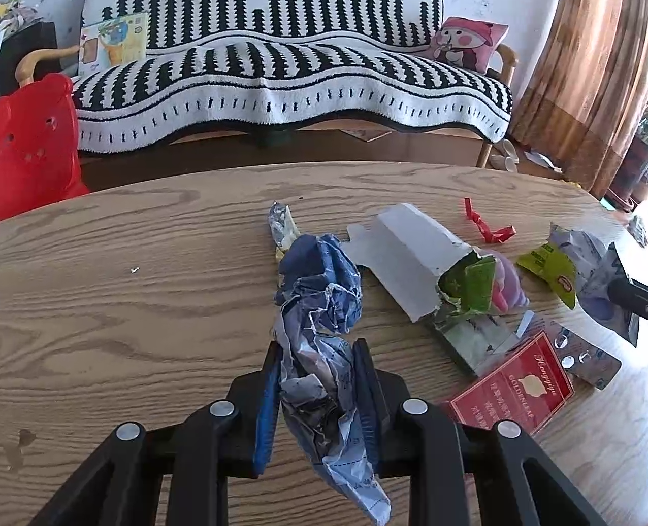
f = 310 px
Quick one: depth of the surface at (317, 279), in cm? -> Approx. 11.9 cm
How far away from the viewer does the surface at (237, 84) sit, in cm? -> Approx. 67.3 cm
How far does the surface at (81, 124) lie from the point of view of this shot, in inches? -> Approx. 22.6 in
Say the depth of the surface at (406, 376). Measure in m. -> Approx. 0.193 m
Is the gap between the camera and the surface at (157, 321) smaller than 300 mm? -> Yep
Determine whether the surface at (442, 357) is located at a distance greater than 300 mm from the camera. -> Nope
